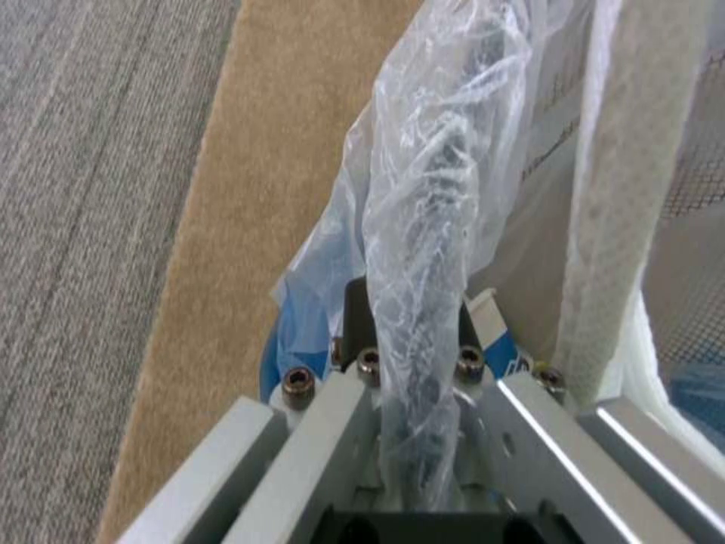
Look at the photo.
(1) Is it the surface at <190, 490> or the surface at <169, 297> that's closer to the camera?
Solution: The surface at <190, 490>
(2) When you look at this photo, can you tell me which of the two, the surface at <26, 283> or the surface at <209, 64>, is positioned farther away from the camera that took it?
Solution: The surface at <209, 64>
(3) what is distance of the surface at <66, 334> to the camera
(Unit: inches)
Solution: 13.8 in
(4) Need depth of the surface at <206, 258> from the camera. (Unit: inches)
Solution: 15.4 in
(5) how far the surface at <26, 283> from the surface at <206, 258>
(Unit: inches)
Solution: 6.6 in
